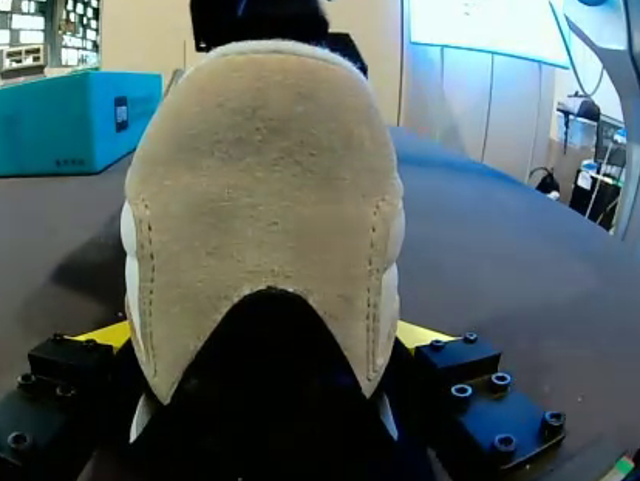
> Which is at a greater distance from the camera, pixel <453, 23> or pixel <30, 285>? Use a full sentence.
From the camera's viewpoint, the farther of pixel <453, 23> and pixel <30, 285> is pixel <453, 23>.
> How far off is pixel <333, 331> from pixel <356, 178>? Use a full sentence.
The 3D distance between pixel <356, 178> and pixel <333, 331> comes to 3.6 cm.
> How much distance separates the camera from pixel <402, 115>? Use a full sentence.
The distance from the camera to pixel <402, 115> is 213.1 cm.
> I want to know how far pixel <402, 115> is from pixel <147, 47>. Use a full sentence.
Between pixel <402, 115> and pixel <147, 47>, the distance is 203.4 cm.
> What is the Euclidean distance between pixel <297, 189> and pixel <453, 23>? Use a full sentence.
The distance from pixel <297, 189> to pixel <453, 23> is 210.7 cm.
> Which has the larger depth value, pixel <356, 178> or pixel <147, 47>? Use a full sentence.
Ranking pixel <356, 178> and pixel <147, 47> by depth, the farther comes out as pixel <147, 47>.
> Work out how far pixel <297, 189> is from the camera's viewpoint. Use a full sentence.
Measured from the camera, pixel <297, 189> is 7.1 cm away.
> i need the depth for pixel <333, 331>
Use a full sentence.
Pixel <333, 331> lies at roughly 7.5 cm from the camera.
